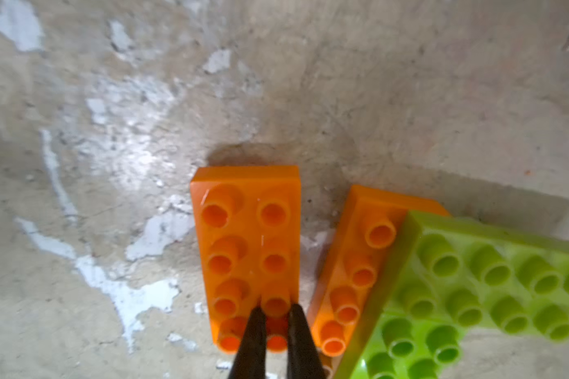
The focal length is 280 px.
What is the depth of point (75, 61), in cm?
7.8
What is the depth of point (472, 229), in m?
0.081
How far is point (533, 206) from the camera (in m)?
0.098
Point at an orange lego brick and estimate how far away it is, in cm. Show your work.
Position in the image: (245, 199)
Edge pixels: (201, 260), (299, 258)
Apparent span = √((299 - 201)² + (260 - 258)²) = 98 px
Physical span ≈ 3.0 cm
Depth = focal length × physical span / apparent span = 280 × 3.0 / 98 = 8.6 cm
